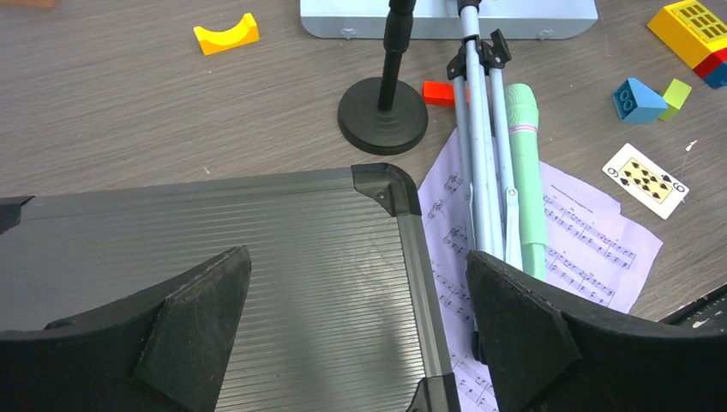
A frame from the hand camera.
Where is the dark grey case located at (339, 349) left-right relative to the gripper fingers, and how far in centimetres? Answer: left 1.2
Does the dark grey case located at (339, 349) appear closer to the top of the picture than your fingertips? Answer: no
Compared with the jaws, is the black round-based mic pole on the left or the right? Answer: right
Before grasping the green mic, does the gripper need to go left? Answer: no
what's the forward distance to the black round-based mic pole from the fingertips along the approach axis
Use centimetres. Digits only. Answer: 28.3
